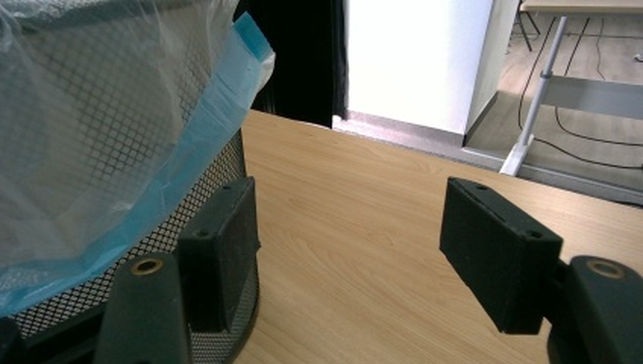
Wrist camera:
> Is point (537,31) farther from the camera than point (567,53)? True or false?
true
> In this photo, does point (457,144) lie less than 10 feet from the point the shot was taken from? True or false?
true
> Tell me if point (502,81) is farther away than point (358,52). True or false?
true
